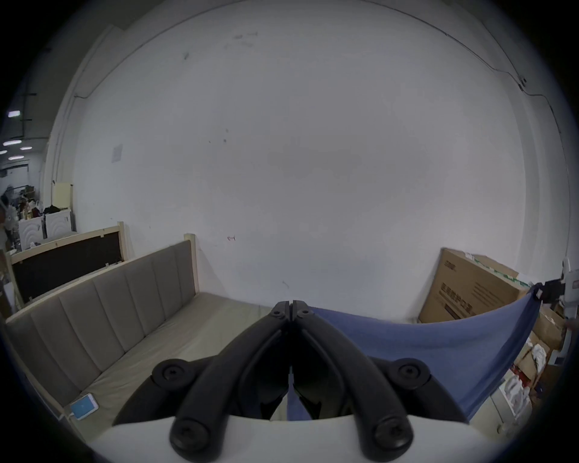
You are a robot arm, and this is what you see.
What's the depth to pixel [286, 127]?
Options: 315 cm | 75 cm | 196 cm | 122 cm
75 cm

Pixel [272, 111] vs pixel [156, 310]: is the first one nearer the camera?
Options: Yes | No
No

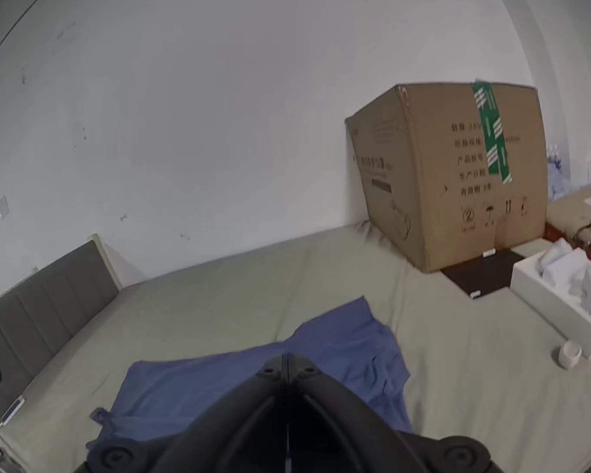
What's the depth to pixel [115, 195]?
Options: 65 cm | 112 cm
112 cm

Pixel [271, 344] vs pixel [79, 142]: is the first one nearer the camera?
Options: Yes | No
Yes

